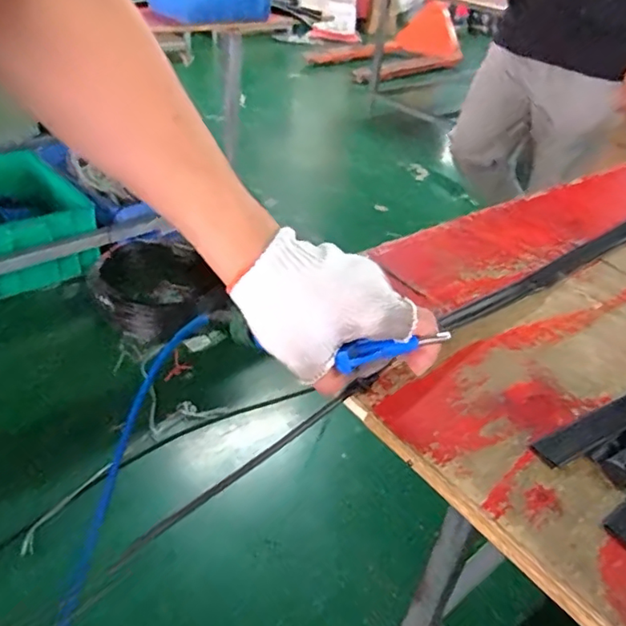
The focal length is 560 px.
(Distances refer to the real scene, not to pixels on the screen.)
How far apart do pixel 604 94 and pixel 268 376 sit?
1100 mm

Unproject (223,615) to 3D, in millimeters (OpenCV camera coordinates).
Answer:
(-177, 599, 1098)

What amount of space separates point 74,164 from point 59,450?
3.799ft

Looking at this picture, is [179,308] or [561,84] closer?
[561,84]

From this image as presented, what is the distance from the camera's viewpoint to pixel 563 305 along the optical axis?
54.2cm

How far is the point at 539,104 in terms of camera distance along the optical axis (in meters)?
1.431

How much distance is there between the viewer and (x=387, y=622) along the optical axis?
3.566 ft

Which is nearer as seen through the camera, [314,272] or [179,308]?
[314,272]

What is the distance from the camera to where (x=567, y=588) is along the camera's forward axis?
31.5cm

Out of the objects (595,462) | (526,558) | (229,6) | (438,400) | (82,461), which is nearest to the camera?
(526,558)

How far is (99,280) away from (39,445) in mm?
488

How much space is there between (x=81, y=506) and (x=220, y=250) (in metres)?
0.966

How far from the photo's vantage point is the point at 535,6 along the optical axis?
4.642 ft

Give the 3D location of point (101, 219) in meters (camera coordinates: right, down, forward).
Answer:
(-0.669, -0.296, 1.811)

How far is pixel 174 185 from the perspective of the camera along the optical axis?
369 millimetres

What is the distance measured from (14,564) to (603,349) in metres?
1.059

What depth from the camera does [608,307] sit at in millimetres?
548

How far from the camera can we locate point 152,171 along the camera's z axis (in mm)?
371

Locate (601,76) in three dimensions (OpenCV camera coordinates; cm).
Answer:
(67.7, -55.4, 131.5)

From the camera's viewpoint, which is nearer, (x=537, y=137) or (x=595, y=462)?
(x=595, y=462)

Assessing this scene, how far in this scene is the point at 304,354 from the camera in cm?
37.3

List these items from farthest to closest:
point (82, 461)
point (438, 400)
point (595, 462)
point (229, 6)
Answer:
point (229, 6)
point (82, 461)
point (438, 400)
point (595, 462)

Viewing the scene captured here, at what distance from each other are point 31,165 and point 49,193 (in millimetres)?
130
